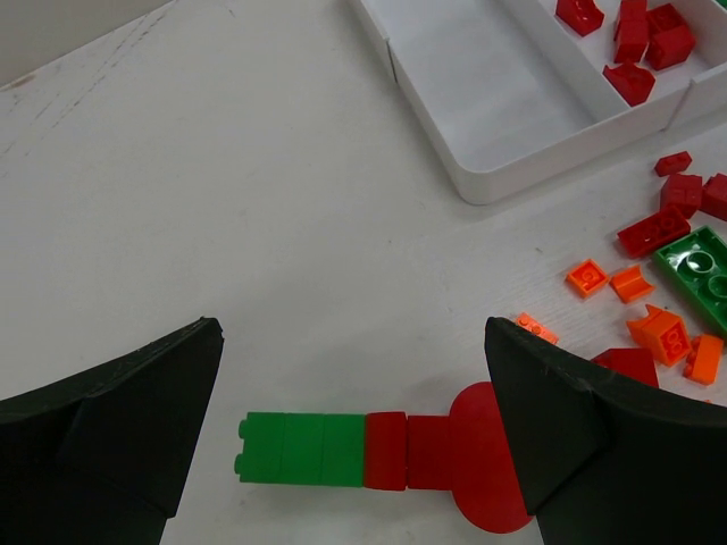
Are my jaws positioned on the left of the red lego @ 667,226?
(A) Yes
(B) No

(A) Yes

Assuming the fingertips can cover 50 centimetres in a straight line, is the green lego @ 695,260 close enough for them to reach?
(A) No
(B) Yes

(B) Yes

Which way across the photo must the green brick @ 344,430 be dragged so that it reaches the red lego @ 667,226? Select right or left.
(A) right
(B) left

(A) right

